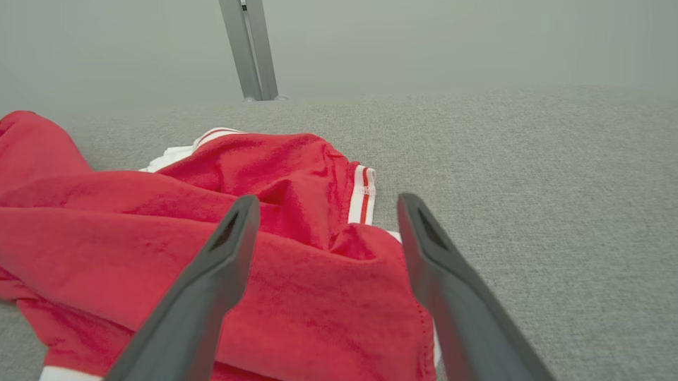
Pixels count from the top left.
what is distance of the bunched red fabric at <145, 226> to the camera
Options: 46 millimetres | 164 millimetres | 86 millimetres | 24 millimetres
164 millimetres

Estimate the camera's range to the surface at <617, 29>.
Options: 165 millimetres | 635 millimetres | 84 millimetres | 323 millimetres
635 millimetres

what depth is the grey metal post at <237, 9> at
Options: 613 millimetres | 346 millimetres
613 millimetres

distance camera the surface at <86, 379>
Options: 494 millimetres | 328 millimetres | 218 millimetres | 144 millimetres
144 millimetres

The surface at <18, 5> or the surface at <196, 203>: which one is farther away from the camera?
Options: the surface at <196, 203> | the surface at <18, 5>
the surface at <18, 5>

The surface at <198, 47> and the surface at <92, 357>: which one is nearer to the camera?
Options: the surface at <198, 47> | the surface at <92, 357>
the surface at <92, 357>

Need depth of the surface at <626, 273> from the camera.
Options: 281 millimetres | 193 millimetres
193 millimetres

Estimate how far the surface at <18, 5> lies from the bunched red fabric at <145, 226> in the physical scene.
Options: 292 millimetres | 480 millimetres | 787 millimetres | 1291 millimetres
787 millimetres

